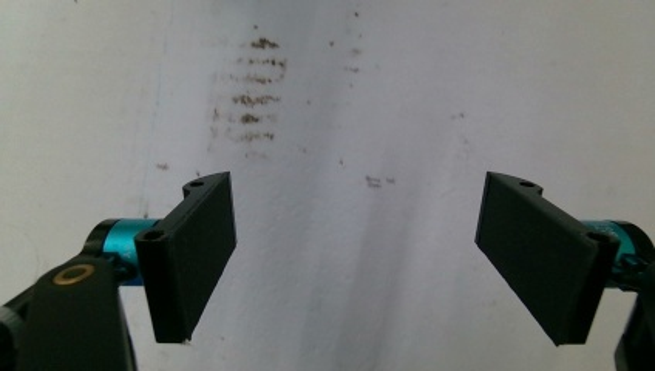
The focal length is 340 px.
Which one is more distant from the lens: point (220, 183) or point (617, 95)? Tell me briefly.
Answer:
Point (617, 95), by depth.
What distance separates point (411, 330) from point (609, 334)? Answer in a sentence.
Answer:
The distance is about 100 mm.
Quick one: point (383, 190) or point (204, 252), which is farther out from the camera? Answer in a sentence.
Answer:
The farther one is point (383, 190).
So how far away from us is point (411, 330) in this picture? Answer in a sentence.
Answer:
It's about 182 mm away.
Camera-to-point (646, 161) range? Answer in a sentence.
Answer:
I'd say 174 mm.
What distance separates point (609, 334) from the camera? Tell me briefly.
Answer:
Estimated at 172 mm.
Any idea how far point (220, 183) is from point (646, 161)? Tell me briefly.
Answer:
About 212 mm.
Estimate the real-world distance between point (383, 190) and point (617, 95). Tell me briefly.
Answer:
roughly 133 mm
